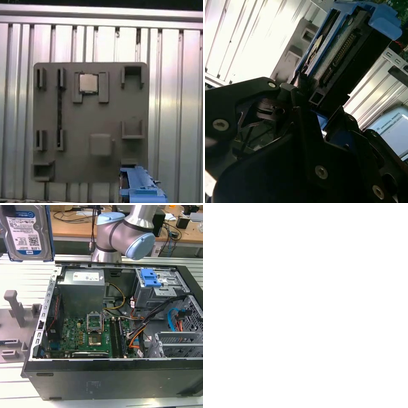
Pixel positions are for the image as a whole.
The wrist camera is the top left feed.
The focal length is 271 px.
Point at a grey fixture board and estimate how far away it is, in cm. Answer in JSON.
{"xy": [89, 122], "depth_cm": 48.9}
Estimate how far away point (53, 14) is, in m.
0.503
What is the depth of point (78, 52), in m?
0.502
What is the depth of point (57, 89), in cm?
47.2
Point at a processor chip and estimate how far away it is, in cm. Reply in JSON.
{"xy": [88, 82], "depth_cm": 48.2}
